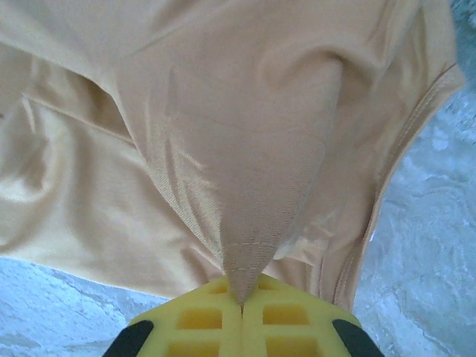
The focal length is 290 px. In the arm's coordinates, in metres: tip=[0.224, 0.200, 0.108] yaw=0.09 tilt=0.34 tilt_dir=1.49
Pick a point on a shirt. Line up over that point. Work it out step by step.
Shirt: pixel (224, 149)
Spot straight below the gripper: (232, 219)
Gap right in the picture ≈ -0.004 m
Gap up in the picture ≈ 0.045 m
Picture right, in the arm's axes = (cos(yaw), sin(yaw)) = (cos(0.09), sin(0.09)) = (0.996, 0.090)
Picture up, in the arm's axes = (-sin(yaw), cos(yaw)) = (-0.090, 0.996)
Move = gap right × picture right + gap up × picture up = -0.004 × (0.996, 0.090) + 0.045 × (-0.090, 0.996) = (-0.008, 0.044) m
Target = tip + move = (0.224, 0.200) + (-0.008, 0.044) = (0.216, 0.244) m
Length of the move = √((-0.008)² + 0.044²) = 0.045 m
Lined up already (within 0.02 m)? 0.045 ≥ 0.02, so no
